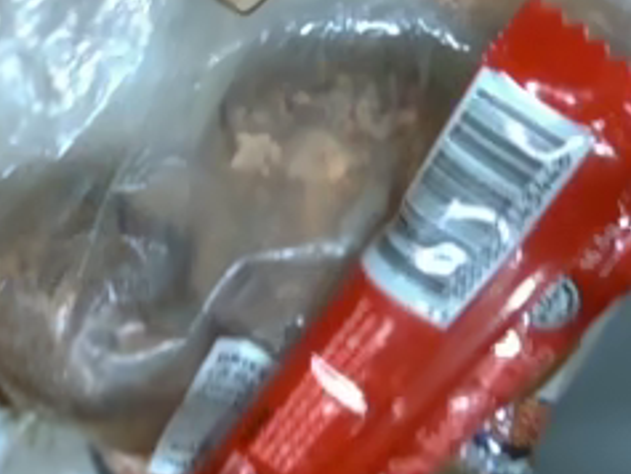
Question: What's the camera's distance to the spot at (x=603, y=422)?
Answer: The camera is 162 mm from the spot at (x=603, y=422).

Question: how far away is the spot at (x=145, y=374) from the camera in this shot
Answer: It's about 143 mm away.

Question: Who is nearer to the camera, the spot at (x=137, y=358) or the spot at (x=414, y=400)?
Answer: Should be the spot at (x=414, y=400).

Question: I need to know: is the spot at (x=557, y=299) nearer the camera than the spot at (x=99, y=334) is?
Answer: Yes.

